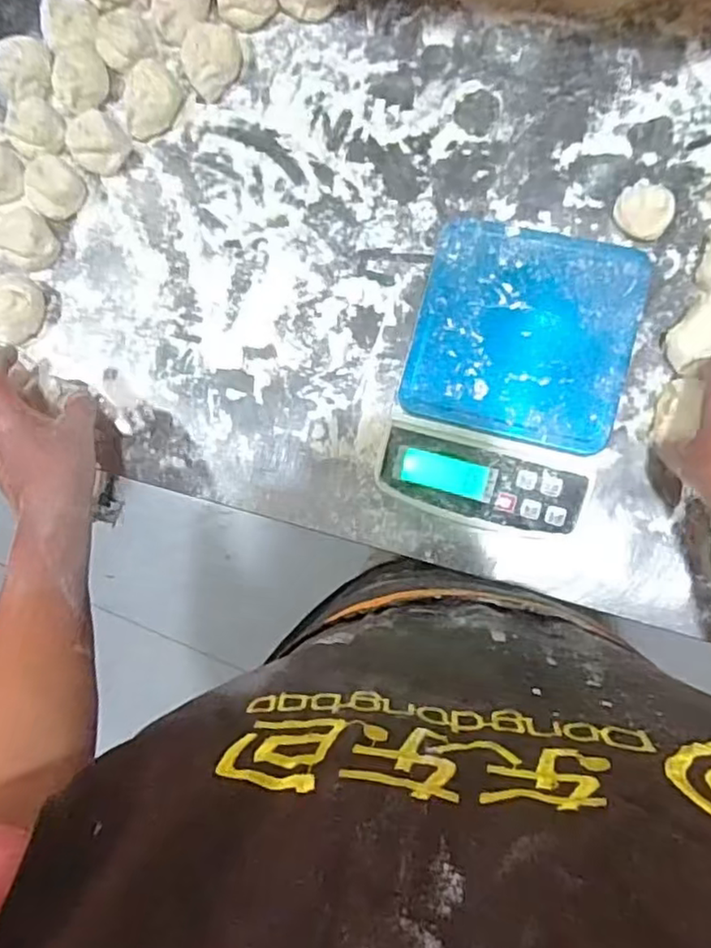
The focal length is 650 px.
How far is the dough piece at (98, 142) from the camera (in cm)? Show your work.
Endpoints: (69, 122), (123, 165)
Actual size ~ 6.0 cm
Size in the image = sqrt((123 - 69)**2 + (165 - 122)**2) = 69 px
Distance = focal length * actual size / size in the image = 650 * 6.0 / 69 = 56.5 cm
